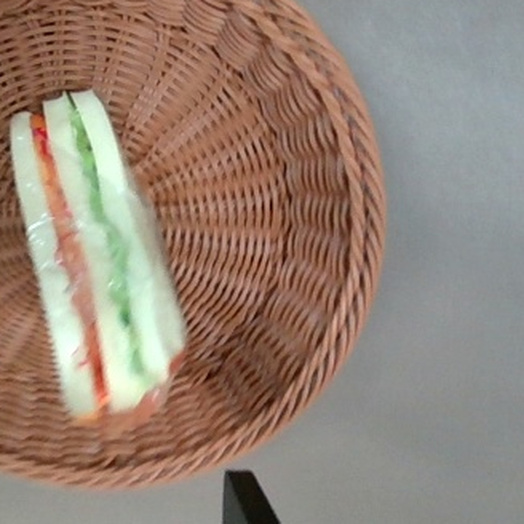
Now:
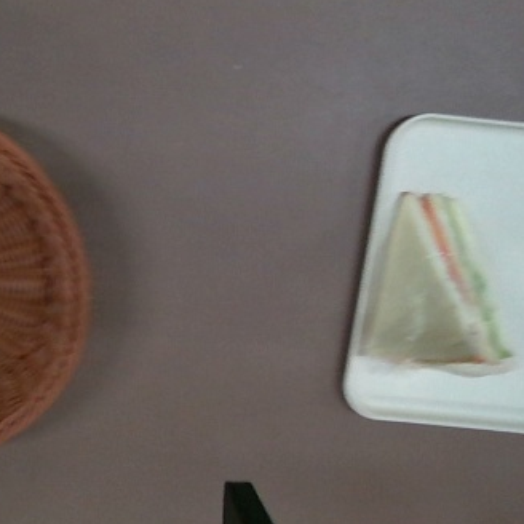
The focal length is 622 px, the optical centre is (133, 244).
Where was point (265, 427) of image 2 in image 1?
out of view
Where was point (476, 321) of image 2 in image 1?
out of view
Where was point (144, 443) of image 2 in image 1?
[290, 518]
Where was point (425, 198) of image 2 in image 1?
out of view
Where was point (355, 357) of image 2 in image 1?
out of view
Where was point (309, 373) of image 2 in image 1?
out of view
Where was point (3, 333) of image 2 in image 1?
hidden
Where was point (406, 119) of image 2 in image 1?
out of view
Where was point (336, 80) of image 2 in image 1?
out of view
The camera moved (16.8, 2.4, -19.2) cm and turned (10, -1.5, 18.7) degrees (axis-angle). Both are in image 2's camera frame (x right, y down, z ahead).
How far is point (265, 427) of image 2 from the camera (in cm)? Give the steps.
In image 1: out of view, so can't triangulate
Depth by eye ≈ 55.8 cm
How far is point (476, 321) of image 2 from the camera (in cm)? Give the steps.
In image 1: out of view, so can't triangulate
Depth by eye ≈ 48.9 cm
